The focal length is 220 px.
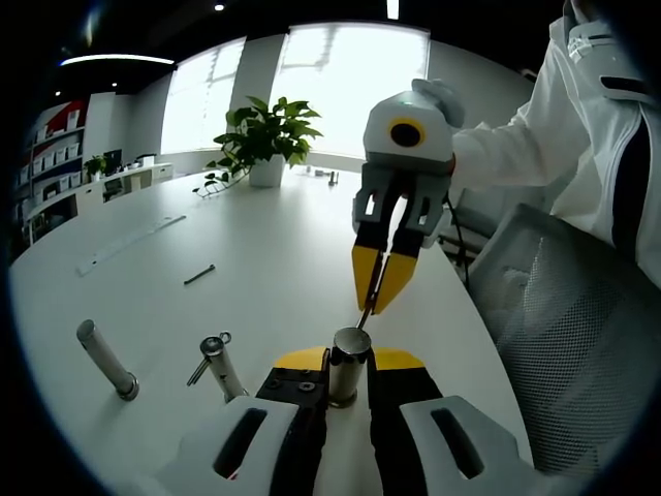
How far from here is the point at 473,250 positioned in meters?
1.365

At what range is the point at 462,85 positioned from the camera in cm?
161.5

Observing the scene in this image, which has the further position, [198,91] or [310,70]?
[198,91]

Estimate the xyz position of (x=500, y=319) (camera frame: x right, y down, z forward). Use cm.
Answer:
(20.7, 8.9, 22.8)

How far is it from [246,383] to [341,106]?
8.417 ft

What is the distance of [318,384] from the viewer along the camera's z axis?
0.243 feet

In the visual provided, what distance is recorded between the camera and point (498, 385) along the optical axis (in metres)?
0.142

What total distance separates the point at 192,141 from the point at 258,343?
373.4cm

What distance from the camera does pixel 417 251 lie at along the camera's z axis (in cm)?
15.8

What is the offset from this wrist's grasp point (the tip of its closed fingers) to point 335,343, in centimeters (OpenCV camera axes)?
(-0.9, -1.1, -0.8)

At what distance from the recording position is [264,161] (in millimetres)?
691

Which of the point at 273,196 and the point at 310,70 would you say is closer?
the point at 273,196

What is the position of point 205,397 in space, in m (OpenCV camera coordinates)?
(-0.100, 0.103, 0.107)

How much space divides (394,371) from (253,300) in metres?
0.181

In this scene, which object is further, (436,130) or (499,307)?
(499,307)

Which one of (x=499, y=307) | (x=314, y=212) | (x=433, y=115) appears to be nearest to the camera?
(x=433, y=115)

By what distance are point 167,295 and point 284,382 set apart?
0.211 metres

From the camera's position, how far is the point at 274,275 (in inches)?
10.48

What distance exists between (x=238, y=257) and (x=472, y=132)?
1.187 feet

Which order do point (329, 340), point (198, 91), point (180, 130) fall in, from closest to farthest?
point (329, 340) < point (198, 91) < point (180, 130)

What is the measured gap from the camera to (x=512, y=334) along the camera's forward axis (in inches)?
7.81

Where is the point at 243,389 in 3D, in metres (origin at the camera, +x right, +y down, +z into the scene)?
(-0.073, 0.098, 0.123)

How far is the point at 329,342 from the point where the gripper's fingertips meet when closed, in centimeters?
7.4

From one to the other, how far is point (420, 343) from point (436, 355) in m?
0.021

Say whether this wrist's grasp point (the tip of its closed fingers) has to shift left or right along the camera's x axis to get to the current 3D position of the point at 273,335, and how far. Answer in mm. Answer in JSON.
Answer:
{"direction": "left", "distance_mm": 68}

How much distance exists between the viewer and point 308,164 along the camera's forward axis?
2327 mm

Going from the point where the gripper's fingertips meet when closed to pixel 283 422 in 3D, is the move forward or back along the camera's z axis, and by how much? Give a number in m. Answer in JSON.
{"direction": "back", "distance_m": 0.067}
